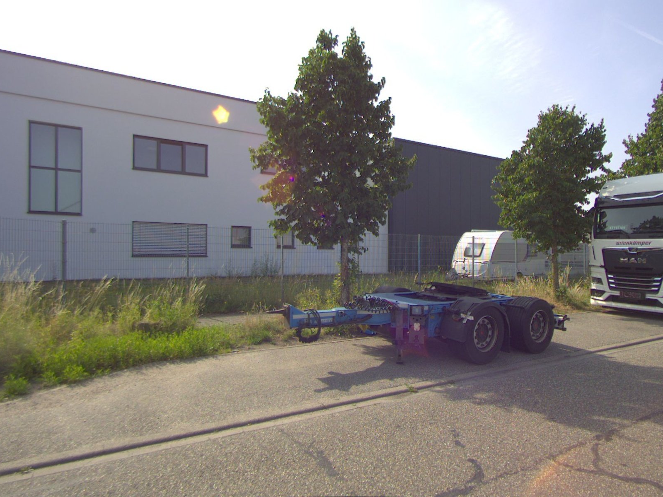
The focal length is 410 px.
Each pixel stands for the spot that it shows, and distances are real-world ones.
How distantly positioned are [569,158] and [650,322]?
192 inches

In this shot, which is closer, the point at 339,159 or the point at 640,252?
the point at 339,159

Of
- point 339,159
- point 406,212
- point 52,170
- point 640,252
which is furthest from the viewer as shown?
point 406,212

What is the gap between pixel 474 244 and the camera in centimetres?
1898

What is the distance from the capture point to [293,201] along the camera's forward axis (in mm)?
8421

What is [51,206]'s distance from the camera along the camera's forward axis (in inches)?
765

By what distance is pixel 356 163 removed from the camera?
7.96 metres

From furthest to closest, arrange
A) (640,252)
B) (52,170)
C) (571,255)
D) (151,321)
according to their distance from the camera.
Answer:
(571,255)
(52,170)
(640,252)
(151,321)

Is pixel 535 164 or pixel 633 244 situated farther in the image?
pixel 535 164

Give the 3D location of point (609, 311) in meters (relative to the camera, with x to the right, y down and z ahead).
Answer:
(7.53, 1.65, 10.60)

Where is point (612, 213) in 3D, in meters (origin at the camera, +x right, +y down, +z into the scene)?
(7.57, -0.92, 10.55)

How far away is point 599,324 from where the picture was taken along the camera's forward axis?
29.3 ft

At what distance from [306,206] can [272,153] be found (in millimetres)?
1177

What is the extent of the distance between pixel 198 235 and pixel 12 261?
7.25 m

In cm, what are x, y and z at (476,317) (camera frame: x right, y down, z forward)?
(212, 96, 582)

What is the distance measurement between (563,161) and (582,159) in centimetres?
73

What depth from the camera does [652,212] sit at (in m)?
9.84

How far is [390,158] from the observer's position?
8.57 metres

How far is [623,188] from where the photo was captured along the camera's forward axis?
34.4 feet

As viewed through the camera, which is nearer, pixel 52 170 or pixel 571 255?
pixel 52 170

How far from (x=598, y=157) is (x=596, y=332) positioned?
6.24 meters

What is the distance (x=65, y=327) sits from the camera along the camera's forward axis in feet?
20.8

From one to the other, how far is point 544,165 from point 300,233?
882cm
